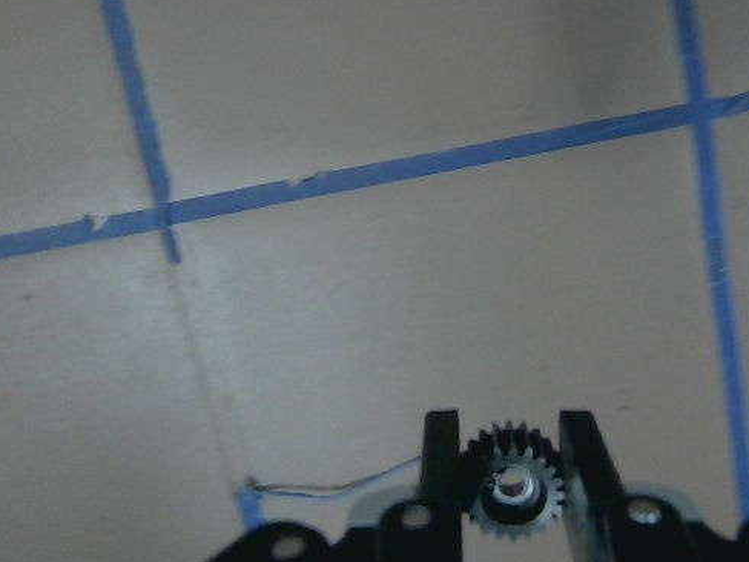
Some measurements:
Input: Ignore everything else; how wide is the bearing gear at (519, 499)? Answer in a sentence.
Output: In reality, the bearing gear at (519, 499) is 0.7 inches wide.
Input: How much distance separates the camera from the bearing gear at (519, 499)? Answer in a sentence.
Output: The camera is separated from the bearing gear at (519, 499) by 6.0 inches.
